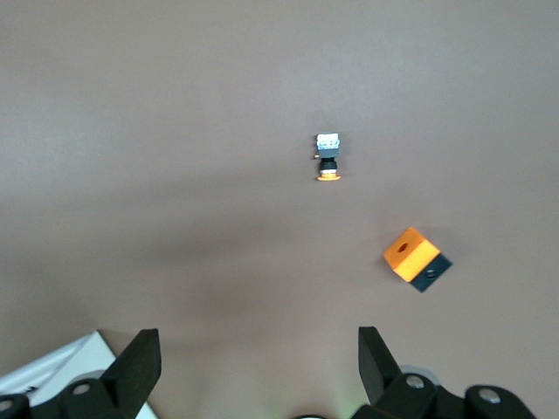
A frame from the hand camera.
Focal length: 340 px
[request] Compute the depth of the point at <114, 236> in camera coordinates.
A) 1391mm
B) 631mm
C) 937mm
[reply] B) 631mm
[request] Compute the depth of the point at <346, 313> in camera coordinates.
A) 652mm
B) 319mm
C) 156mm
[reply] A) 652mm
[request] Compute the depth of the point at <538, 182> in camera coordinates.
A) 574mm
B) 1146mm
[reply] A) 574mm
